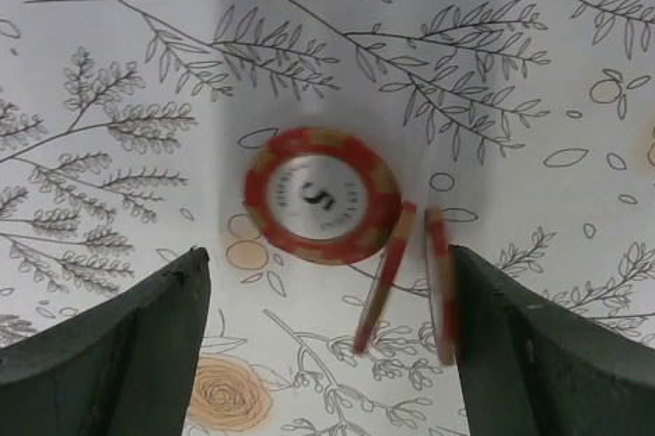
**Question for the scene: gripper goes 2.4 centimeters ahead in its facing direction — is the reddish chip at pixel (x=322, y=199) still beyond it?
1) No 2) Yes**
1) No

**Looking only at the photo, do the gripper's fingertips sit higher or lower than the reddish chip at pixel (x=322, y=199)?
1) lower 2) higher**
1) lower

